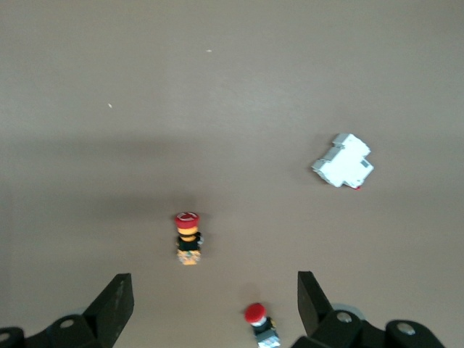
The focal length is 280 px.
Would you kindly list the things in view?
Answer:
There are two black gripper fingers, a white device that looks like a circuit breaker, and two small red-topped objects on a plain surface.
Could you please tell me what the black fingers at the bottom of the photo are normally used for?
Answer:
Gripping and picking up objects.
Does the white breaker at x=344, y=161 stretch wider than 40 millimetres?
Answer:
yes
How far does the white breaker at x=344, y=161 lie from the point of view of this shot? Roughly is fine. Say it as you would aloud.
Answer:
four hundred twenty-eight millimetres
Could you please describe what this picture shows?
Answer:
A robot gripper's two black fingers reach in from the bottom edge over a plain greyish-beige surface, where a white device resembling a circuit breaker and two small colourful objects with red tops are lying.
